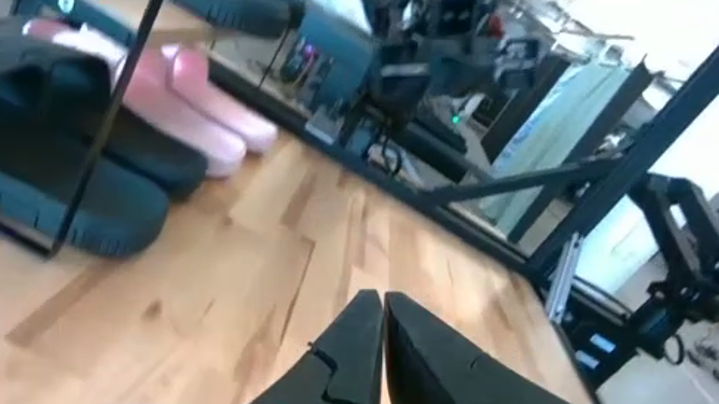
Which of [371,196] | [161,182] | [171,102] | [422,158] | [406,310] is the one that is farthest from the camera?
[422,158]

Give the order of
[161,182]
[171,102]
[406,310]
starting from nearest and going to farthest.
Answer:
[406,310] < [161,182] < [171,102]

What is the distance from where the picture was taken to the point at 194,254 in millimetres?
365

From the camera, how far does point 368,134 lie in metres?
0.74

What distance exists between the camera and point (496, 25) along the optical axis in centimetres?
50.3

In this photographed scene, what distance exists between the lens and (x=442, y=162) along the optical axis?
978 mm

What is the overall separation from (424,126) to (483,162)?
0.572 ft

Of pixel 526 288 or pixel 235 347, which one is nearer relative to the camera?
pixel 235 347

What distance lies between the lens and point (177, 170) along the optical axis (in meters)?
0.39

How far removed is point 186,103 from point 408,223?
33.1 centimetres

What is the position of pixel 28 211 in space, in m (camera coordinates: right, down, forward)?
(-0.204, 0.006, 0.284)

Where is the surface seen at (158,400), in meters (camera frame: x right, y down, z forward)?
(-0.109, 0.107, 0.247)

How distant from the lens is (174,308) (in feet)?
1.01

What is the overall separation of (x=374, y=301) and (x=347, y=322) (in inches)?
0.51

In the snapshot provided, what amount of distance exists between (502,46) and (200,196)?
341mm

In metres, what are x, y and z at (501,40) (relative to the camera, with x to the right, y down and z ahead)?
(0.144, -0.165, 0.505)

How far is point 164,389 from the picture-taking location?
254mm

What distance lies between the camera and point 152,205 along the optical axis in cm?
33.7

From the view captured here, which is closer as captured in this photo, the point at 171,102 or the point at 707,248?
the point at 171,102

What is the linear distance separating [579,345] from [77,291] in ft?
2.64

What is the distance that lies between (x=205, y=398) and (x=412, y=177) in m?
0.57

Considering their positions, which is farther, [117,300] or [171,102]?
[171,102]

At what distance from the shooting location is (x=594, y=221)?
2.474 feet
